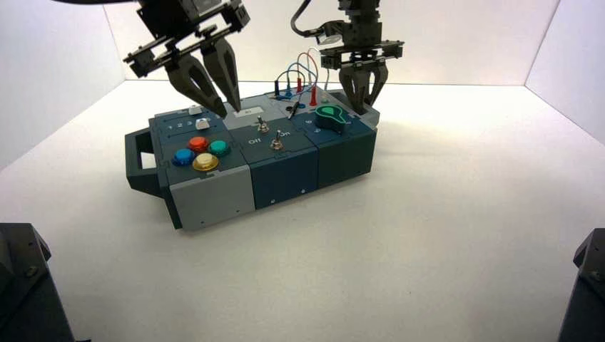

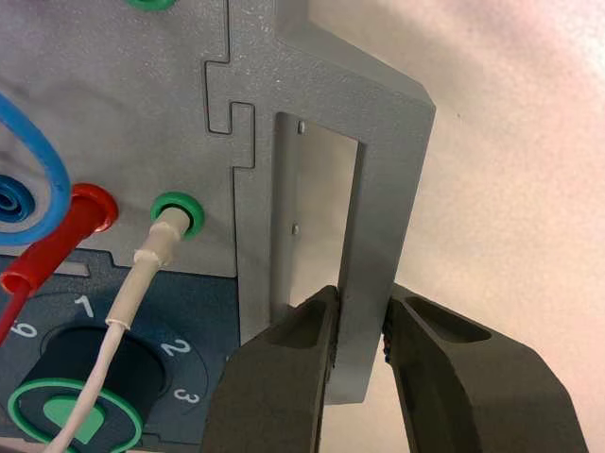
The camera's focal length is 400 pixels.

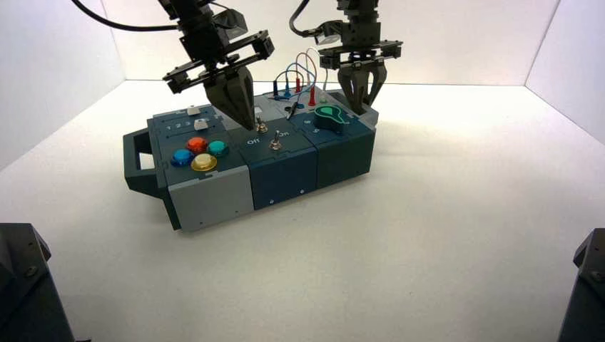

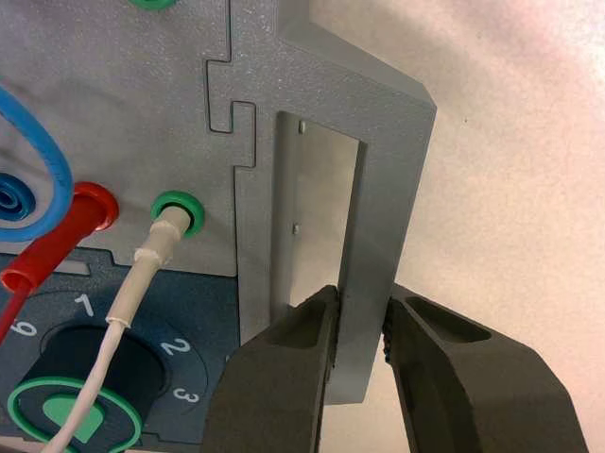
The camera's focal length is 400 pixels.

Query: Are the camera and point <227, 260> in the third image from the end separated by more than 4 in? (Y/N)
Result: Y
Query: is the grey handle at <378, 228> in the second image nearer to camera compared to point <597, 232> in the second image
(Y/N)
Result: Y
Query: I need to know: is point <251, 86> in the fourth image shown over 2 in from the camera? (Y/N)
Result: Y
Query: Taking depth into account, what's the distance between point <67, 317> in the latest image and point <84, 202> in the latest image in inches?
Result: Roughly 2.1 in.
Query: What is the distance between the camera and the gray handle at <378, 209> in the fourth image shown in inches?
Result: That's 4.1 in.
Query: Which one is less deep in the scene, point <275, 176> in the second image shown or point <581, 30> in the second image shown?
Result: That would be point <275, 176> in the second image shown.
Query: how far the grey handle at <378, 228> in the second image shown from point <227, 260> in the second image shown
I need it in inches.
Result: approx 1.8 in
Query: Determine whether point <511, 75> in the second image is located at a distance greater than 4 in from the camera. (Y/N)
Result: Y
